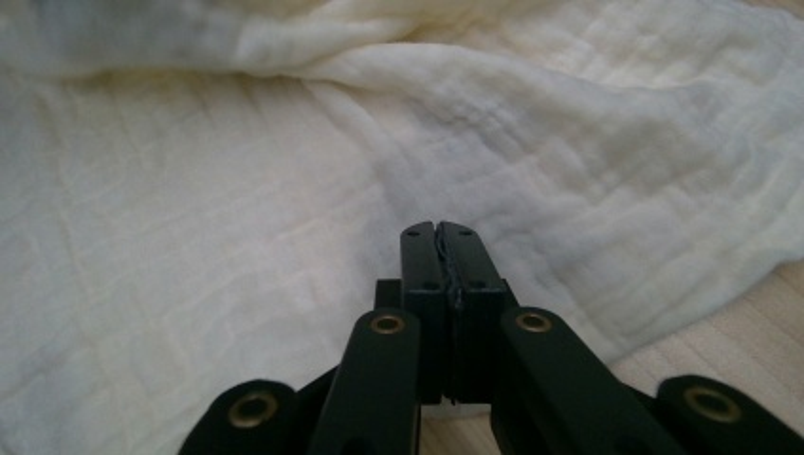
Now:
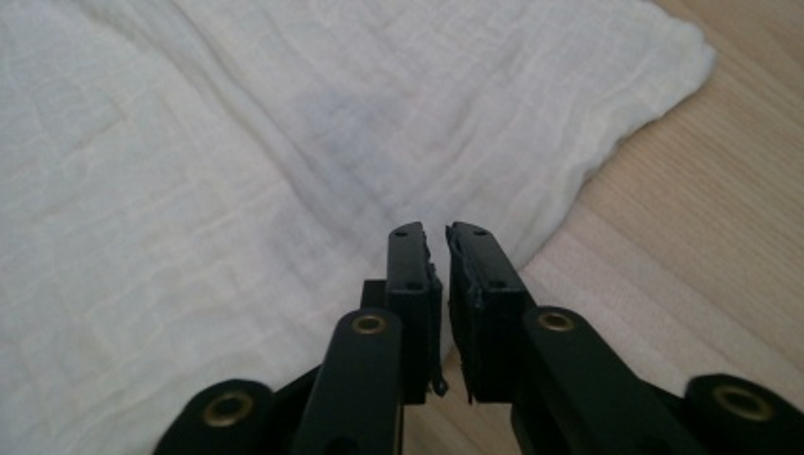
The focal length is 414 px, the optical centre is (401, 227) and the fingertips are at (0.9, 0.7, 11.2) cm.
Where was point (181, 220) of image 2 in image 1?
[262, 224]
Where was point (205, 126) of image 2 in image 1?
[290, 120]
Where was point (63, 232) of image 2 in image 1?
[141, 227]
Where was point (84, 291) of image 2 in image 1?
[161, 293]
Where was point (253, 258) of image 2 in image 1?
[337, 271]
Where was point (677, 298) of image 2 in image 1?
out of view
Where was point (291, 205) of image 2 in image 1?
[382, 215]
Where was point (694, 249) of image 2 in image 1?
out of view
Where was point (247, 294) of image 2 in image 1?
[327, 309]
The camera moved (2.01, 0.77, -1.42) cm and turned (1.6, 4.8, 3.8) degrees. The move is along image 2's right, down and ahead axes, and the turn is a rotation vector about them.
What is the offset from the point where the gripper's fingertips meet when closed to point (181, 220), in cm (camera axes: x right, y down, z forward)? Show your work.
Match in image 1: (262, 224)
Lens distortion: small
Corrected for the turn = (262, 224) rotated by (-1.6, -4.8, -3.8) degrees = (223, 246)
Parallax in x = 223 - 181 = 42 px
Pixels from centre = 223 - 401 = -178 px
Depth = (focal length * move right - pixels from centre * move ahead) / parallax = (414 * 2.01 - (-178) * (-1.42)) / 42 = (832.14 - 252.76) / 42 = 579.38 / 42 = 13.8 cm
Right of the camera = (x - centre x) * depth / focal length = (181 - 401) * 13.8 / 414 = -7.3 cm
Down from the camera = (y - centre y) * depth / focal length = (220 - 227) * 13.8 / 414 = -0.2 cm
From the fingertips = (right, down, depth) - fingertips = (-7.3, -0.2, 13.8) - (0.9, 0.7, 11.2) = (-8.2, -0.9, 2.6) cm
Would the fingertips close on that exact spot? no
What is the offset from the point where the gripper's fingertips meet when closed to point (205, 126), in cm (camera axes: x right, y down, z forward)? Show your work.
Match in image 1: (290, 120)
Lens distortion: small
Corrected for the turn = (290, 120) rotated by (-1.6, -4.8, -3.8) degrees = (246, 138)
Parallax in x = 246 - 205 = 41 px
Pixels from centre = 246 - 401 = -155 px
Depth = (focal length * move right - pixels from centre * move ahead) / parallax = (414 * 2.01 - (-155) * (-1.42)) / 41 = (832.14 - 220.1) / 41 = 612.04 / 41 = 14.9 cm
Right of the camera = (x - centre x) * depth / focal length = (205 - 401) * 14.9 / 414 = -7.1 cm
Down from the camera = (y - centre y) * depth / focal length = (126 - 227) * 14.9 / 414 = -3.6 cm
From the fingertips = (right, down, depth) - fingertips = (-7.1, -3.6, 14.9) - (0.9, 0.7, 11.2) = (-8.0, -4.3, 3.7) cm
Would the fingertips close on that exact spot? no
